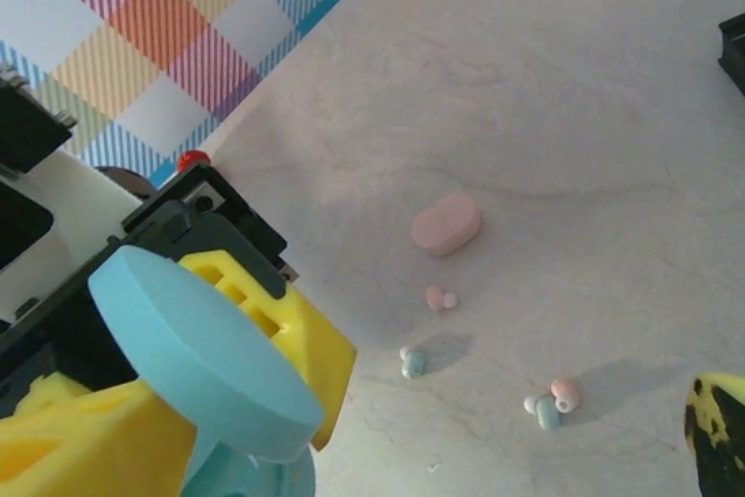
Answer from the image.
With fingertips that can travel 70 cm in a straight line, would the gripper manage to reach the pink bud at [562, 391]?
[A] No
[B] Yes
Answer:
[B]
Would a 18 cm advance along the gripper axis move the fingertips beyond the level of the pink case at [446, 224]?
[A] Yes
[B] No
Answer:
[B]
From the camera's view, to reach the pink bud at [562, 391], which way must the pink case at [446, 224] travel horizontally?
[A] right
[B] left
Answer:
[A]
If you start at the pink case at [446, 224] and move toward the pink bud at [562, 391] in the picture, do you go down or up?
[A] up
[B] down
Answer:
[B]
